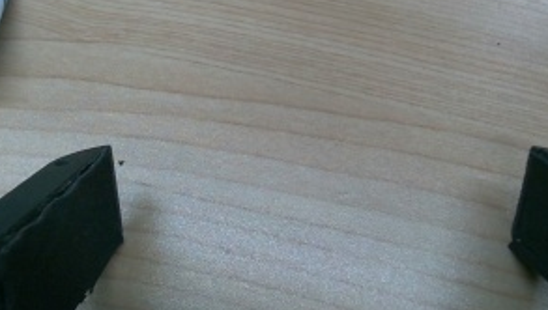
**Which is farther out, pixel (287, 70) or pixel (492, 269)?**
pixel (287, 70)

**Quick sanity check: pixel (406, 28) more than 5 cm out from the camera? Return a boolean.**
true

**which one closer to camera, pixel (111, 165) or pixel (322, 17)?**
pixel (111, 165)

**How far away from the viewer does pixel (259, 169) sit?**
approximately 10.2 cm

